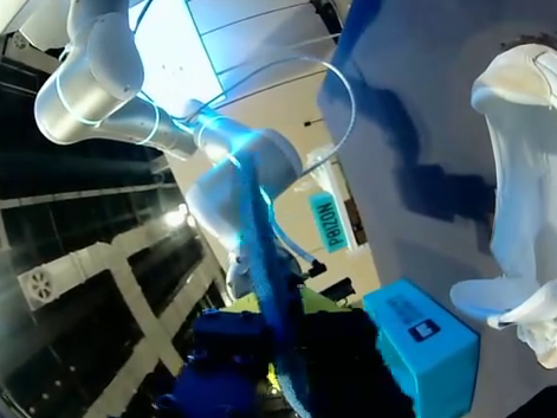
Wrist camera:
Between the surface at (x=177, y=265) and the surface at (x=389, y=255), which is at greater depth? surface at (x=177, y=265)
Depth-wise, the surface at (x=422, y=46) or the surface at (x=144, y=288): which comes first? surface at (x=422, y=46)
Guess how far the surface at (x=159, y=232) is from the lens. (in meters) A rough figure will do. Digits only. 5.5
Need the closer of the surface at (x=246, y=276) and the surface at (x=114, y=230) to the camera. surface at (x=246, y=276)
